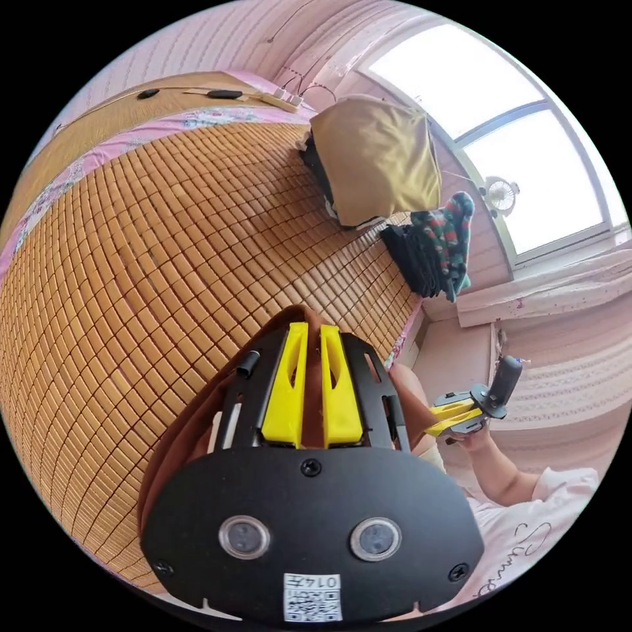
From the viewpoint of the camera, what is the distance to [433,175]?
1.196ft

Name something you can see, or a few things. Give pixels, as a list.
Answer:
- patterned garment [442, 243]
- bamboo mat [145, 249]
